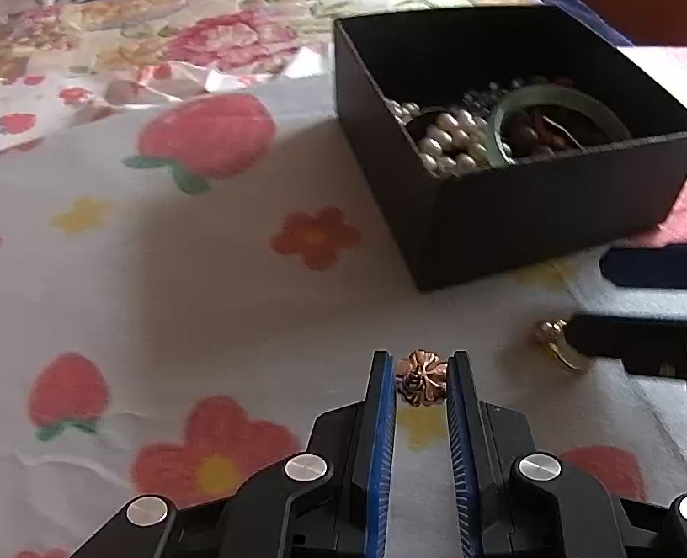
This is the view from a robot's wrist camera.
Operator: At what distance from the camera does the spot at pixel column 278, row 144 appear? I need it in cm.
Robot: 25.3 cm
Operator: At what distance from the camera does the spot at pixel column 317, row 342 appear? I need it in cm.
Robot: 18.1 cm
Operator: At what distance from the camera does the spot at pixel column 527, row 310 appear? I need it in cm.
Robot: 18.5 cm
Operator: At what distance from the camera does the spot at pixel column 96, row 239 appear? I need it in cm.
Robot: 21.7 cm
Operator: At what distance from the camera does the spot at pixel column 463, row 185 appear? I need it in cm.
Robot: 15.1 cm
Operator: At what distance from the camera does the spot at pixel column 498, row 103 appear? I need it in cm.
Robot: 21.1 cm
